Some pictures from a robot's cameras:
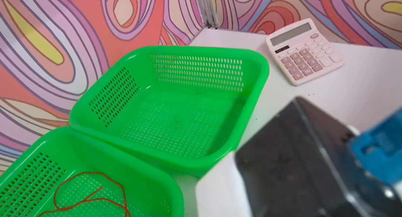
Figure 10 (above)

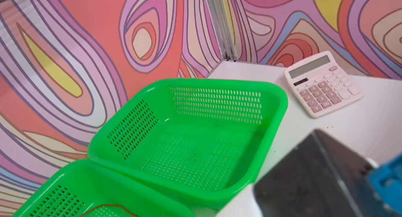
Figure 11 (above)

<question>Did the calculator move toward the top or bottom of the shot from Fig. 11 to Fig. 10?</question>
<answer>top</answer>
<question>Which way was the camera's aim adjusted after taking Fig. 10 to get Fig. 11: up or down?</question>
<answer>up</answer>
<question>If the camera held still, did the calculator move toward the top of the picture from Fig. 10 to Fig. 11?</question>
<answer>no</answer>
